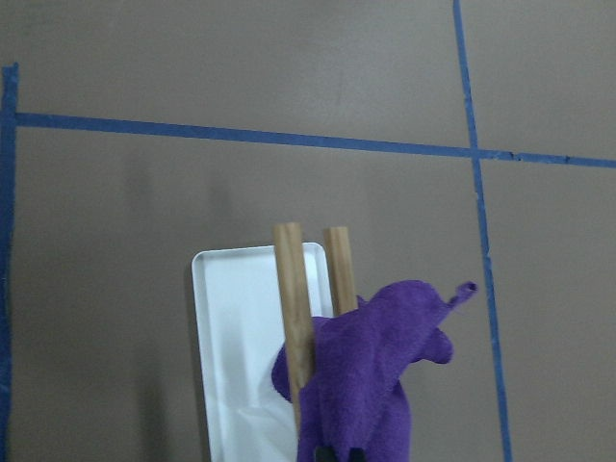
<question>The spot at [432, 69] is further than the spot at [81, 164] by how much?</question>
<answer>12.4 cm</answer>
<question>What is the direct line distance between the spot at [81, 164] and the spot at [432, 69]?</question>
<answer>33.4 cm</answer>
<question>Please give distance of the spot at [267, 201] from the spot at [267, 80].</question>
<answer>10.6 cm</answer>
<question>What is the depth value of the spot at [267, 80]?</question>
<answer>38.3 cm</answer>
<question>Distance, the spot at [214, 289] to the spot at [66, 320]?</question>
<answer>10.2 cm</answer>
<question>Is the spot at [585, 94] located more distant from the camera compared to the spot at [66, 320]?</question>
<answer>Yes</answer>
